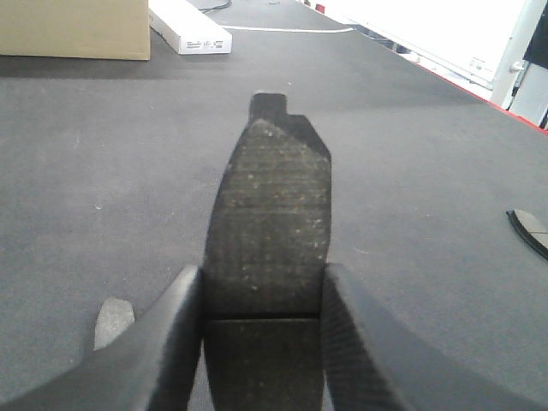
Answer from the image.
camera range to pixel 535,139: 0.873 meters
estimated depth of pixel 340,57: 1.219 meters
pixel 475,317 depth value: 0.445 meters
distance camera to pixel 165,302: 0.101 meters
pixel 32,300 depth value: 0.394 meters
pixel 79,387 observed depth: 0.068 meters
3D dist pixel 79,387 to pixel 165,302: 0.034 meters
